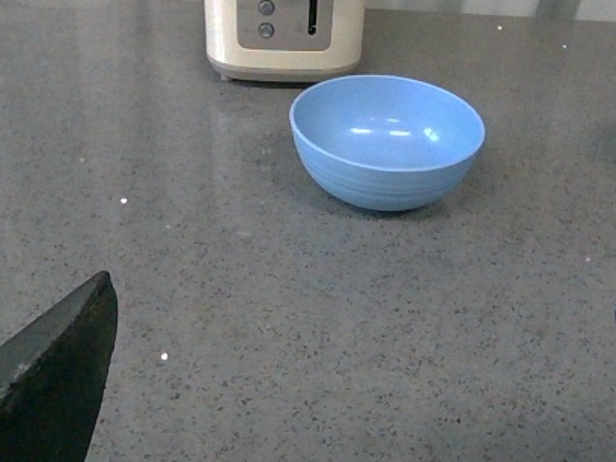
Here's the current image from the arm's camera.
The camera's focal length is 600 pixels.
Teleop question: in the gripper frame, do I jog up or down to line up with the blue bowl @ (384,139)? Move the gripper down.
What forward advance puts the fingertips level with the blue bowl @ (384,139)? Estimated 35.7 centimeters.
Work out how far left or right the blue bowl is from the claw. Estimate: 5.6 centimeters to the right.
